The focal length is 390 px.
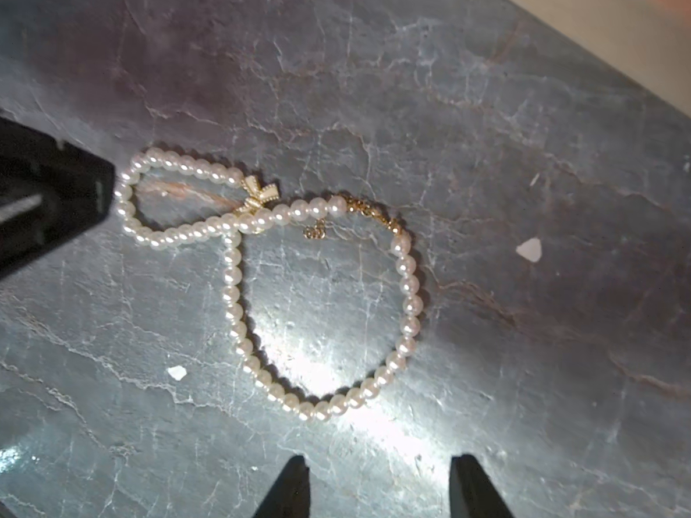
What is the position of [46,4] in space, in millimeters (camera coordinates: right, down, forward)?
(-135, -108, 189)

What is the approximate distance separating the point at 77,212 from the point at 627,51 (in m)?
0.170

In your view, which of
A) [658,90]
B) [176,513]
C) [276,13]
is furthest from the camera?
[176,513]

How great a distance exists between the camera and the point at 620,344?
0.448 ft

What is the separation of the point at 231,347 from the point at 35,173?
0.329ft

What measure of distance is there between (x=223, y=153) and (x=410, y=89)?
0.082 metres

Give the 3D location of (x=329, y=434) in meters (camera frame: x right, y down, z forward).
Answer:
(-0.006, 0.069, 0.168)

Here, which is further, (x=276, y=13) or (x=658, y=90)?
(x=276, y=13)

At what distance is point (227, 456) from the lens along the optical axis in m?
0.181

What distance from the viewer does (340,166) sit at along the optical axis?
15.9 cm

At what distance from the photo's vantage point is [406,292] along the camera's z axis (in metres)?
0.151

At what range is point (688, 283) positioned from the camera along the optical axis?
0.425ft

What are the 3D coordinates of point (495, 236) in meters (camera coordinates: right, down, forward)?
(0.058, -0.008, 0.146)

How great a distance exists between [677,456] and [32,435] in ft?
0.938

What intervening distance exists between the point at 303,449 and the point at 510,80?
163 mm

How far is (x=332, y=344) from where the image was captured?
165 millimetres

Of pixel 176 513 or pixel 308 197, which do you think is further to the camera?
pixel 176 513

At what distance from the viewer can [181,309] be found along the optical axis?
182 mm

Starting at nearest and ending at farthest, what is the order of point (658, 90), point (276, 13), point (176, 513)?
point (658, 90) → point (276, 13) → point (176, 513)

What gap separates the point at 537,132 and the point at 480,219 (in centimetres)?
3.6

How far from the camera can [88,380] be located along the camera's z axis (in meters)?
0.198

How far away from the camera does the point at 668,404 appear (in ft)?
0.439
